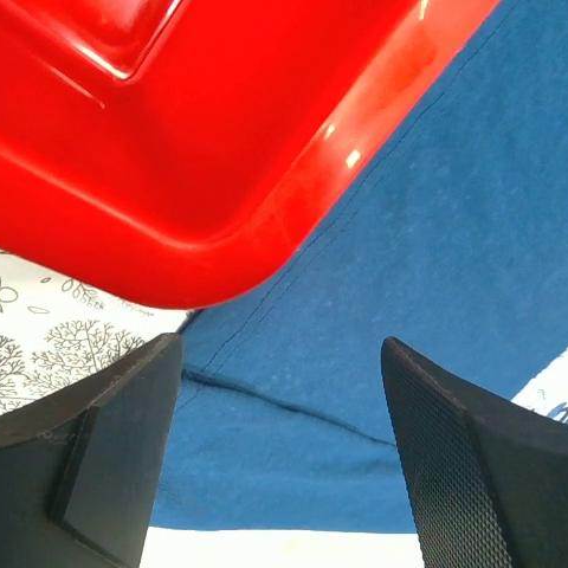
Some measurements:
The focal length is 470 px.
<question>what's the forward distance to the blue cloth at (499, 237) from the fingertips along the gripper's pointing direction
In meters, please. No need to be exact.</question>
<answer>0.08 meters</answer>
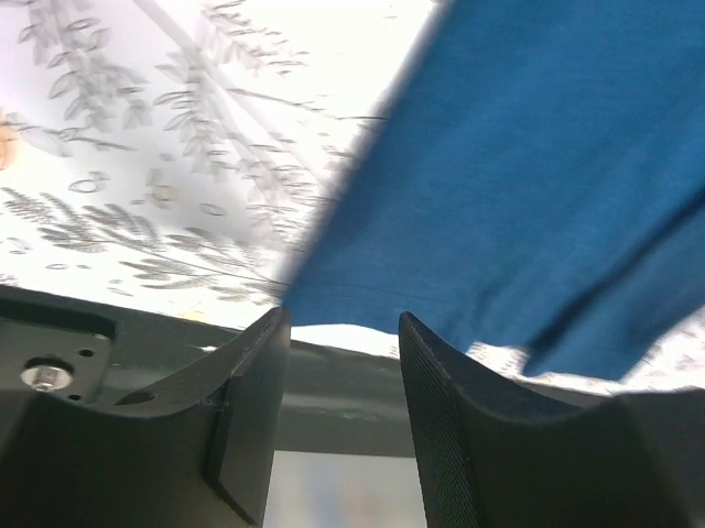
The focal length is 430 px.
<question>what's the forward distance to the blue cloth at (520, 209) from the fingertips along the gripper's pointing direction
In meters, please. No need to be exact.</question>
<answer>0.05 meters</answer>
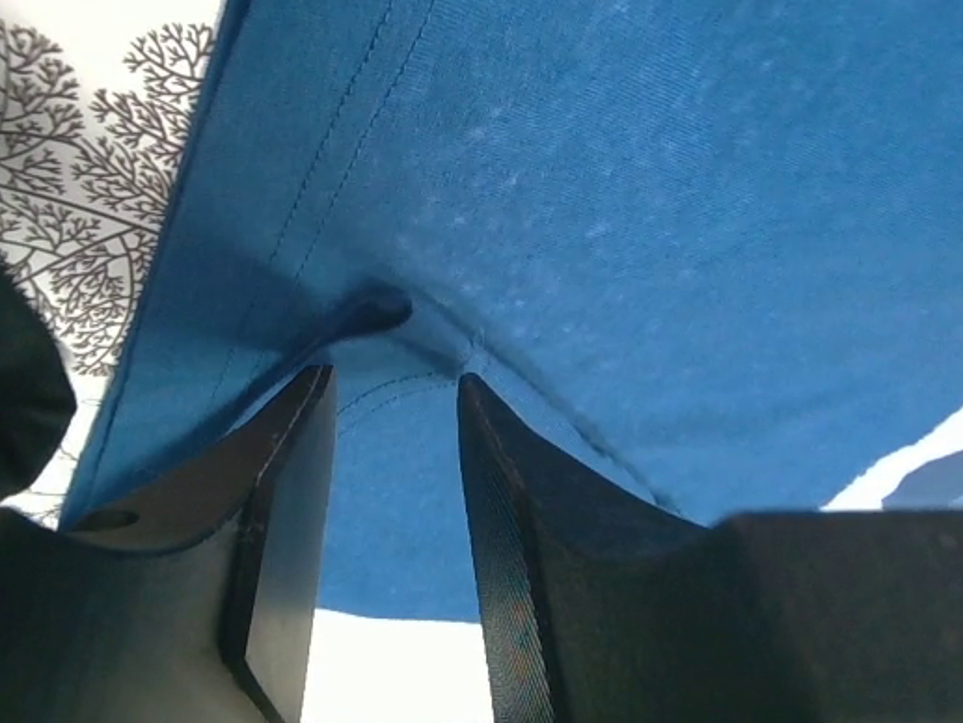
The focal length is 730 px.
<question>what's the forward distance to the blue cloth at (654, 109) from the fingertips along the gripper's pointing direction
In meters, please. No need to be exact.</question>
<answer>0.03 meters</answer>
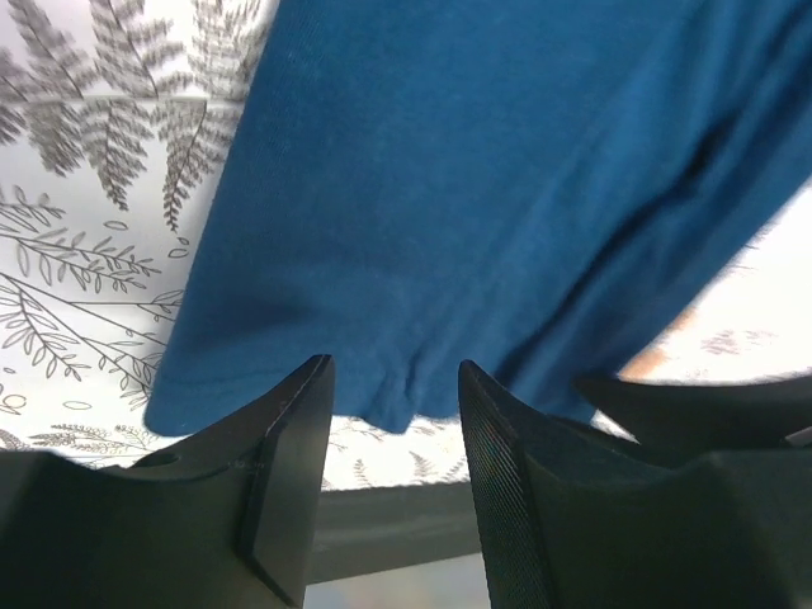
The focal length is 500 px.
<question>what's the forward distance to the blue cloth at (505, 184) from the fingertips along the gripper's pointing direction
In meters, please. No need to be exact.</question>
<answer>0.05 meters</answer>
